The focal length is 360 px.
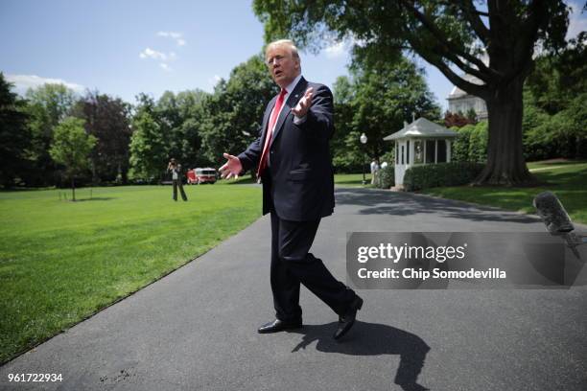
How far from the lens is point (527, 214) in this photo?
378 inches

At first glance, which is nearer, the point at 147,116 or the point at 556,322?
the point at 556,322

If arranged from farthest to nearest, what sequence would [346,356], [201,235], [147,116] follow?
1. [147,116]
2. [201,235]
3. [346,356]

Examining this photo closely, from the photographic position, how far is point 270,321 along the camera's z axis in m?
3.25

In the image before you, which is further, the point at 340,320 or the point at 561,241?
the point at 561,241

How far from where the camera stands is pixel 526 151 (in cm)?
3809

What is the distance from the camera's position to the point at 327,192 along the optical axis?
276cm

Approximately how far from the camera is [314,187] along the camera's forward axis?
268 centimetres

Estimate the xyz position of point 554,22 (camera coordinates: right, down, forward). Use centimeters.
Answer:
(1183, -783, 1611)

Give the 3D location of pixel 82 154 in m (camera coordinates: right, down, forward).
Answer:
(-18.05, -3.48, 30.38)

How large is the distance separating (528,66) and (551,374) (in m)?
18.4

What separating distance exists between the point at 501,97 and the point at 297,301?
18132 mm

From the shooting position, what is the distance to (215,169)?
50.1m

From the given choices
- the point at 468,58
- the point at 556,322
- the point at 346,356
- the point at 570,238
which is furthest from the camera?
the point at 468,58

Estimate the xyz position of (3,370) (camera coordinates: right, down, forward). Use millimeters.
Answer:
(-2020, 1219, 2479)

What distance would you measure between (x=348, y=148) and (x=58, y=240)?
110 ft

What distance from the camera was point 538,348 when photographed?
259cm

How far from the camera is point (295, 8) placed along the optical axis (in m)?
16.2

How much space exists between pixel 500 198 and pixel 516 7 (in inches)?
377

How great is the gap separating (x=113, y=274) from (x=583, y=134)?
125 ft

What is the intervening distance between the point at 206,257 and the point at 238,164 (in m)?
3.18

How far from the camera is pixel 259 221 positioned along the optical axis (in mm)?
9867

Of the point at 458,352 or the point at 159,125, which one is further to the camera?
the point at 159,125
